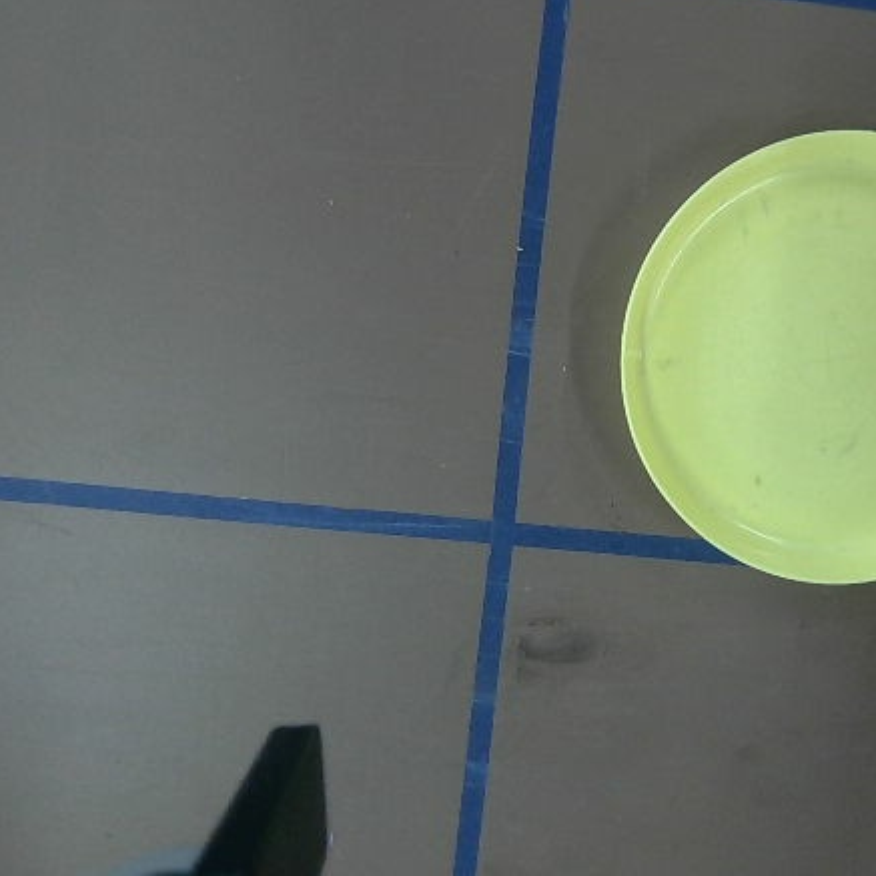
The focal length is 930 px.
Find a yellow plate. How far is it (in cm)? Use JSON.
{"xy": [842, 333], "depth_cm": 39.0}
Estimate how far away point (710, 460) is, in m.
0.390
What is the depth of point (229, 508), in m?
0.385
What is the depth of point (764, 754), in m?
0.408
